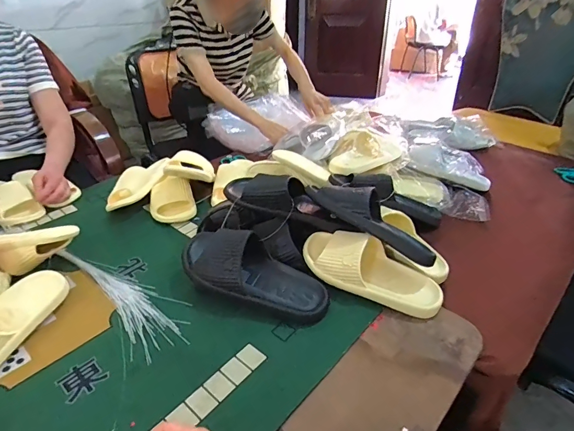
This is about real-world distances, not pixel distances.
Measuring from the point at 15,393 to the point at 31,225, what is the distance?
0.493 metres

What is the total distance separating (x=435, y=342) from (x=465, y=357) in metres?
0.044

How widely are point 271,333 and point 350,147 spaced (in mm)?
574

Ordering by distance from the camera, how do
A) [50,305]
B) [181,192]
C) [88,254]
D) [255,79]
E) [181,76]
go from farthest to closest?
[255,79] → [181,76] → [181,192] → [88,254] → [50,305]

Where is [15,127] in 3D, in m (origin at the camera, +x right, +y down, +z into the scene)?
(-0.797, -0.257, 1.086)

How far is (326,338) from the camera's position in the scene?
0.579m

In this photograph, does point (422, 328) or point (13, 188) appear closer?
point (422, 328)

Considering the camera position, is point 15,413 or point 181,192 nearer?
point 15,413

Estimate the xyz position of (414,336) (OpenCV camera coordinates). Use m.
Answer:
(0.200, 0.188, 0.577)

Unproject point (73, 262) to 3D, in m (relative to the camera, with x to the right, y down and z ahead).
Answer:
(-0.433, 0.096, 0.751)

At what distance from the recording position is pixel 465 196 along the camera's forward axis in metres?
0.952

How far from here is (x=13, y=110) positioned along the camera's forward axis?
108.9 centimetres

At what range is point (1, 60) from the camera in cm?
107.0

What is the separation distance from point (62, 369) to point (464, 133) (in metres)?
1.274

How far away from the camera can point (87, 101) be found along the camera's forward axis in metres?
1.380

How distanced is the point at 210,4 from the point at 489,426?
1.431 meters

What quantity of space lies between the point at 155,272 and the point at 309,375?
37.5 cm

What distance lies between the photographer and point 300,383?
521 mm

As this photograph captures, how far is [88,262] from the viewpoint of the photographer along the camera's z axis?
0.751 metres

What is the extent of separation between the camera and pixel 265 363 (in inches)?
21.44

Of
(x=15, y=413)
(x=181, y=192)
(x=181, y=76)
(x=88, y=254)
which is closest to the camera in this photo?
(x=15, y=413)

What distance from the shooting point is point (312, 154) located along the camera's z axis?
0.953m

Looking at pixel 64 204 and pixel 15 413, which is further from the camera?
pixel 64 204
